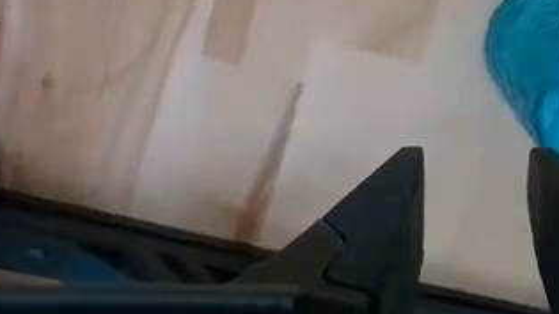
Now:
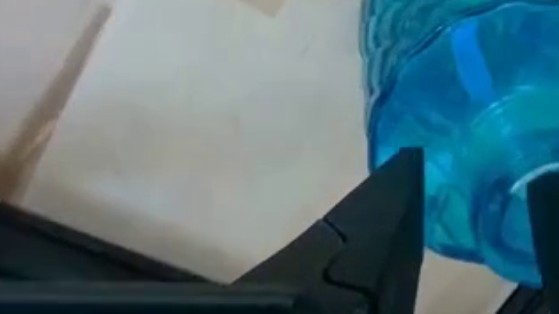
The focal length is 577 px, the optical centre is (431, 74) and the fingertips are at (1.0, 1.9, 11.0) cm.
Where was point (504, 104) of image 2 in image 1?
out of view
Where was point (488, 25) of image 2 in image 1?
out of view
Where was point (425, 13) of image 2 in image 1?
[551, 36]
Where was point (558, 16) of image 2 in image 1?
out of view
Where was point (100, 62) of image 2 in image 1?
[300, 127]
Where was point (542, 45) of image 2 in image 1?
out of view
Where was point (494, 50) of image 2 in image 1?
out of view
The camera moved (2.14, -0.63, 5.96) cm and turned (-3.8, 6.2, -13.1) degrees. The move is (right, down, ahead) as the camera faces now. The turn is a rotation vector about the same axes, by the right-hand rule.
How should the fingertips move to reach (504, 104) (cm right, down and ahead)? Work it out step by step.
Match in image 1: out of view, so can't triangulate
Depth ≈ 10.3 cm
Right of the camera = (x − centre x) × depth / focal length = (504 − 431) × 10.3 / 577 = 1.3 cm
Down from the camera = (y − centre y) × depth / focal length = (104 − 74) × 10.3 / 577 = 0.5 cm
Offset = (right, down, depth) − fingertips = (1.3, 0.5, 10.3) − (1.0, 1.9, 11.0) = (0.3, -1.4, -0.7) cm
Between the fingers? maybe
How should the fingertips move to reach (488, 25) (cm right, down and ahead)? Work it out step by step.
Match in image 1: out of view, so can't triangulate
Depth ≈ 10.6 cm
Right of the camera = (x − centre x) × depth / focal length = (488 − 431) × 10.6 / 577 = 1.0 cm
Down from the camera = (y − centre y) × depth / focal length = (25 − 74) × 10.6 / 577 = -0.9 cm
Offset = (right, down, depth) − fingertips = (1.0, -0.9, 10.6) − (1.0, 1.9, 11.0) = (0.0, -2.8, -0.4) cm
Between the fingers? no
